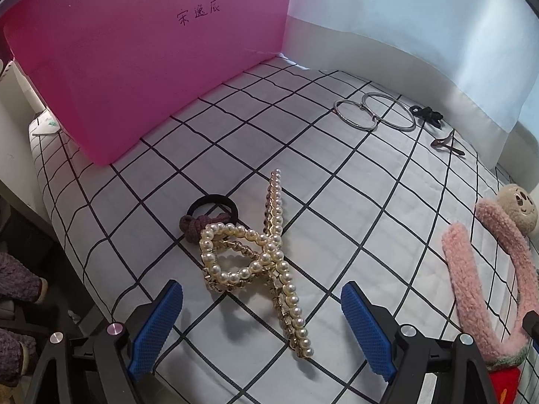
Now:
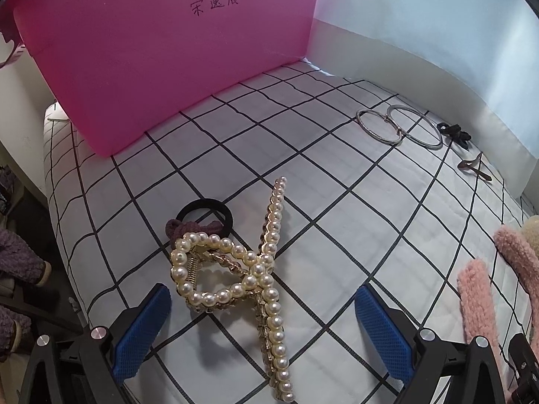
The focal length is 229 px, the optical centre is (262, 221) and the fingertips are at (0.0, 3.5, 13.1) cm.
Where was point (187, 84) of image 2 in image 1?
[176, 90]
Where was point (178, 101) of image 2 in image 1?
[169, 106]
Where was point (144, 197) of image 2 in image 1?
[151, 199]
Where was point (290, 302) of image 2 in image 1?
[296, 275]
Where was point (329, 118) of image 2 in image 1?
[309, 111]
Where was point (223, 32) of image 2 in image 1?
[207, 38]
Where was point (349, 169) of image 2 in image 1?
[332, 156]
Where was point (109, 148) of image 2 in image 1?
[108, 157]
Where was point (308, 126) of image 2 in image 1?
[291, 120]
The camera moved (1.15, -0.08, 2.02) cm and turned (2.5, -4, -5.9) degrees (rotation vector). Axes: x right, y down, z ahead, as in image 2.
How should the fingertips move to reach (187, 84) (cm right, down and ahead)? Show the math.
In image 1: (176, 90)
Lens distortion: large, but it mostly cancels out here
Corrected for the turn = (176, 90) rotated by (-2.5, 4, 5.9) degrees = (208, 99)
Shift in x = 208 - 187 = 21 px
Pixels from centre = 208 - 262 = -54 px
Depth = (focal length * move right - pixels from centre * move ahead) / shift = (229 * 1.15 - (-54) * 2.02) / 21 = (263.35 - (-109.08)) / 21 = 372.43 / 21 = 17.7 cm
Right of the camera ≈ -7.0 cm
Down from the camera ≈ -12.7 cm
Offset = (right, down, depth) - fingertips = (-7.0, -12.7, 17.7) - (0.0, 3.5, 13.1) = (-7.0, -16.2, 4.6) cm
Would the fingertips close on that exact spot? no
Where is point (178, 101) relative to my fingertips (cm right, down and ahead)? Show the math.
In image 1: (169, 106)
Lens distortion: large, but it mostly cancels out here
Corrected for the turn = (169, 106) rotated by (-2.5, 4, 5.9) degrees = (200, 113)
Shift in x = 200 - 178 = 22 px
Pixels from centre = 200 - 262 = -62 px
Depth = (focal length * move right - pixels from centre * move ahead) / shift = (229 * 1.15 - (-62) * 2.02) / 22 = (263.35 - (-125.24)) / 22 = 388.59 / 22 = 17.7 cm
Right of the camera ≈ -7.5 cm
Down from the camera ≈ -10.9 cm
Offset = (right, down, depth) - fingertips = (-7.5, -10.9, 17.7) - (0.0, 3.5, 13.1) = (-7.5, -14.4, 4.6) cm
Would the fingertips close on that exact spot? no
